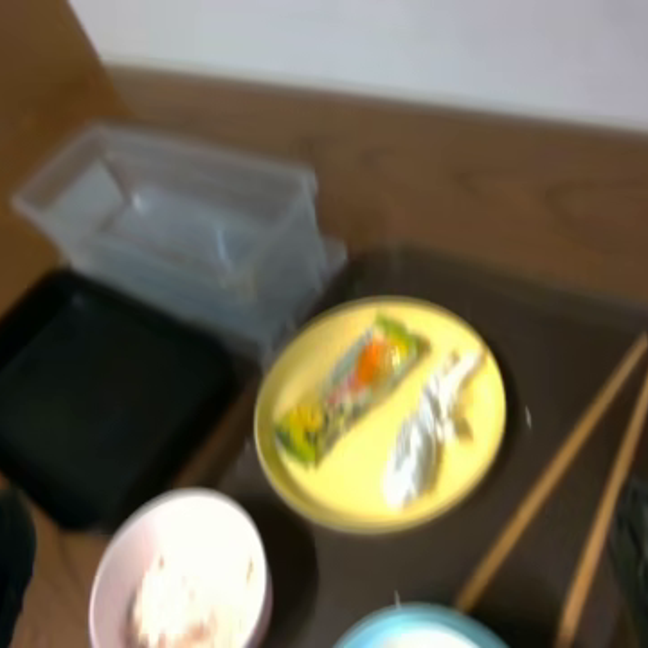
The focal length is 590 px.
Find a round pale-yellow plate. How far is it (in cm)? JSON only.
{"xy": [333, 492], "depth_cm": 41.9}
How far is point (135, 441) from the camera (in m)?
0.496
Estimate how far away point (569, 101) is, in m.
0.570
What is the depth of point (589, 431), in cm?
39.3
